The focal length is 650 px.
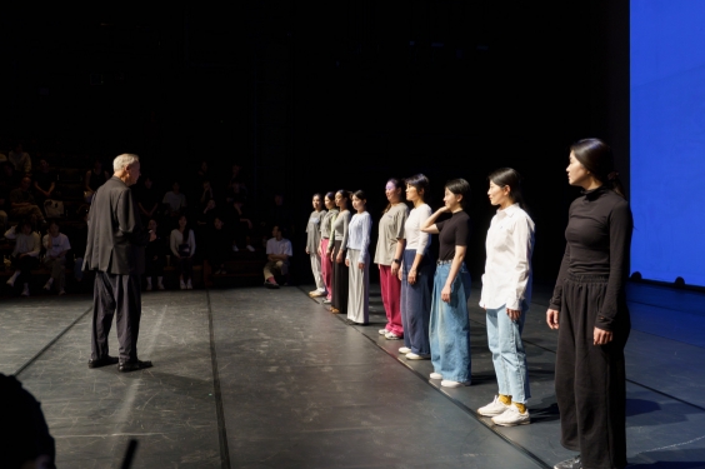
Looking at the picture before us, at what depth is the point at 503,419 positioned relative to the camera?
3.76 meters

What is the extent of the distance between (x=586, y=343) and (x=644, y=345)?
3758 mm

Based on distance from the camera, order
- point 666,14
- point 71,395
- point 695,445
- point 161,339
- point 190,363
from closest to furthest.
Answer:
point 695,445 < point 71,395 < point 190,363 < point 161,339 < point 666,14

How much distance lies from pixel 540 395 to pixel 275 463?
2.11m

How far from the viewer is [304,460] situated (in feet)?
10.7

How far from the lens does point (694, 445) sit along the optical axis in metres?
3.42

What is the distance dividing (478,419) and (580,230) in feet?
4.94

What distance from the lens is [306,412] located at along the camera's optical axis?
13.4 feet

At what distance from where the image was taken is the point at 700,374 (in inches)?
197

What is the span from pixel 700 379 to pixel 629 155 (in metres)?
7.71

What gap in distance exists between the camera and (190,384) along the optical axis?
481 cm

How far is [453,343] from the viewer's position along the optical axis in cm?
467

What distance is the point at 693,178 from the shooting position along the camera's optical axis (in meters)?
9.86

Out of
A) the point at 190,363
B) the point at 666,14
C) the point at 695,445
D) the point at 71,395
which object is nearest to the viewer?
the point at 695,445

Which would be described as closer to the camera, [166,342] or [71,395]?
[71,395]

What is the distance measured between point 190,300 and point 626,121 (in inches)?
327

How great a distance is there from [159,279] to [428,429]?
831 cm

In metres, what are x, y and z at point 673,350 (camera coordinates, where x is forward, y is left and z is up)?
(5.91, -2.94, -1.07)

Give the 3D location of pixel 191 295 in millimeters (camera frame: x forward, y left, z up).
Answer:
(10318, 2534, -968)

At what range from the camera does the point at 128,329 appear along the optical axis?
5.16 metres

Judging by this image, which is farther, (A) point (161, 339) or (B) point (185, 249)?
(B) point (185, 249)

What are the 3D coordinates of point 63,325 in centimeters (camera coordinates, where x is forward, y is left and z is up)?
(735, 324, -102)

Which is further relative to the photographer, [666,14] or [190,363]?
[666,14]
